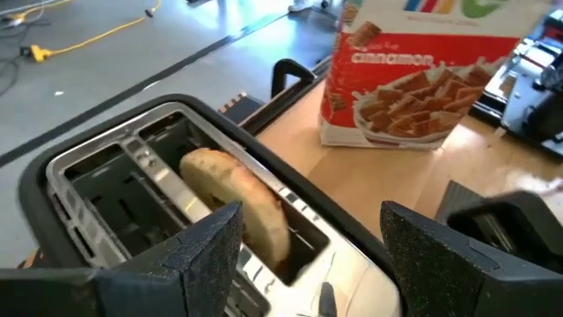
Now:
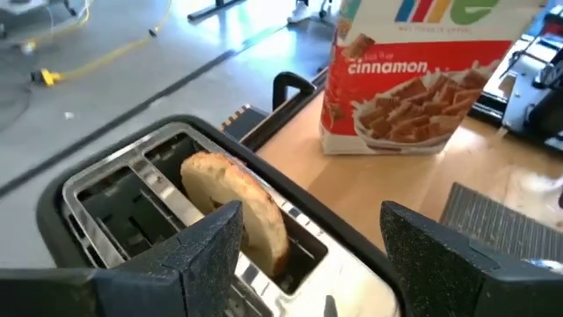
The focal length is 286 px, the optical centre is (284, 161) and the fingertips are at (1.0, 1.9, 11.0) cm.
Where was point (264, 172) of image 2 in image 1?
[264, 158]
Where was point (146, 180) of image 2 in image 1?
[139, 161]
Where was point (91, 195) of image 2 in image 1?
[80, 174]
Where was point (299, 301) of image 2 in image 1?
[297, 292]
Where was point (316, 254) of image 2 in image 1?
[315, 244]
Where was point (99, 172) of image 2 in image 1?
[88, 150]
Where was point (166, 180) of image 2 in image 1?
[160, 163]
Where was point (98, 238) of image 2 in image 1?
[85, 219]
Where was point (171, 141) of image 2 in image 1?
[165, 121]
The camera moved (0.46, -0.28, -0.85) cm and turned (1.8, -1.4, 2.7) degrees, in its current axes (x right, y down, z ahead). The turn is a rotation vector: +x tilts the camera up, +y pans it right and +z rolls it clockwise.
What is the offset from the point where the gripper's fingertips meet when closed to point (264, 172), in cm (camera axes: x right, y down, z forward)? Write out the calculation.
In image 1: (264, 158)
Lens distortion: small
Without the rotation = (264, 158) rotated by (-1.8, 1.4, -2.7) degrees = (271, 168)
Shift in x = 271 - 264 = 7 px, too small to triangulate
Depth by eye ~ 19.2 cm
Right of the camera = (x - centre x) * depth / focal length = (264 - 284) * 19.2 / 286 = -1.3 cm
Down from the camera = (y - centre y) * depth / focal length = (172 - 161) * 19.2 / 286 = 0.7 cm
Offset = (right, down, depth) - fingertips = (-1.3, 0.7, 19.2) - (1.0, 1.9, 11.0) = (-2.3, -1.2, 8.2) cm
Between the fingers? no
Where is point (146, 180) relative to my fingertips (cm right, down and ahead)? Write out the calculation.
In image 1: (139, 161)
Lens distortion: small
Without the rotation = (139, 161) rotated by (-1.8, 1.4, -2.7) degrees = (148, 177)
Shift in y = 177 - 180 = -3 px, too small to triangulate
Depth by eye ~ 19.0 cm
Right of the camera = (x - centre x) * depth / focal length = (146 - 284) * 19.0 / 286 = -9.2 cm
Down from the camera = (y - centre y) * depth / focal length = (180 - 161) * 19.0 / 286 = 1.3 cm
Offset = (right, down, depth) - fingertips = (-9.2, 1.3, 19.0) - (1.0, 1.9, 11.0) = (-10.2, -0.6, 8.0) cm
Between the fingers? no
